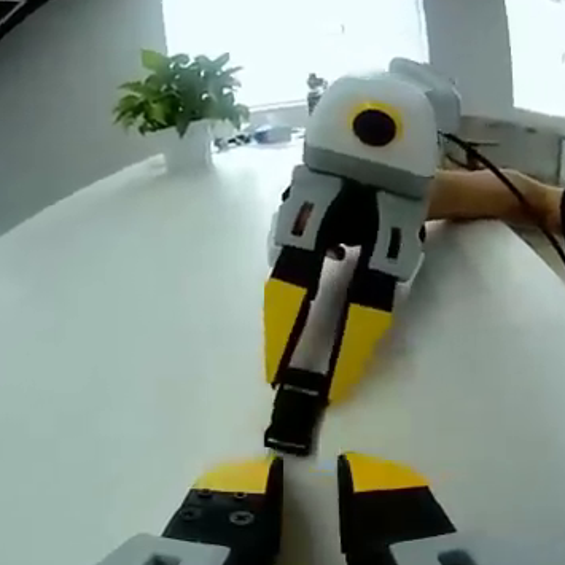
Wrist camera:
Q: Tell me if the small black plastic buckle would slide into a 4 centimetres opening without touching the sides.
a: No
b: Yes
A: b: Yes
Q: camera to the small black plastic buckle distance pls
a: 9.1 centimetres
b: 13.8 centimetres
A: b: 13.8 centimetres
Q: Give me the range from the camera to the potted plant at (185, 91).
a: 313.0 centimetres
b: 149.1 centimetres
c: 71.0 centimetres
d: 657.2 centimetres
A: c: 71.0 centimetres
